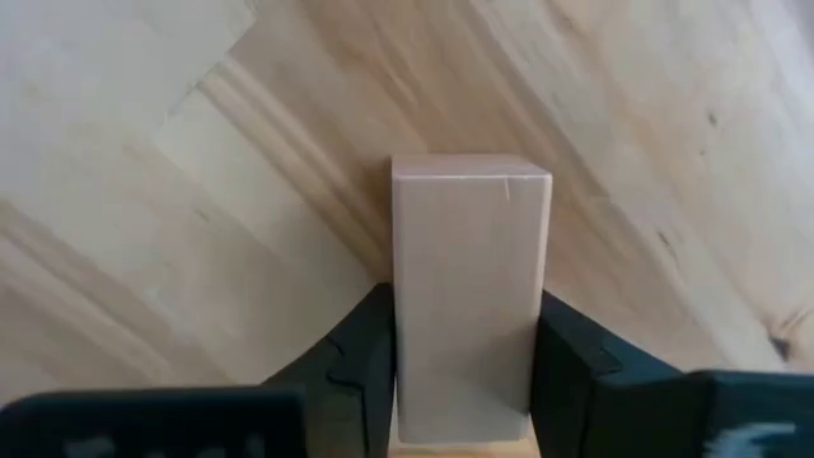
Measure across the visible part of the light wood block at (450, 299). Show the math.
Real size ≈ 3.0 cm
Edge pixels: (394, 299), (539, 299)
Size in pixels = 539 - 394 = 145 px
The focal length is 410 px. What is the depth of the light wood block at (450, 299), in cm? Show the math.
Depth = focal length * real size / size in pixels = 410 * 3.0 / 145 = 8.5 cm
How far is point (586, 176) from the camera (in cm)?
11.4
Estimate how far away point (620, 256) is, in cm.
12.2
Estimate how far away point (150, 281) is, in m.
0.113
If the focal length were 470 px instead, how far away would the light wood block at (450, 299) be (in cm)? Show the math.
Depth = focal length * real size / size in pixels = 470 * 3.0 / 145 = 9.7 cm
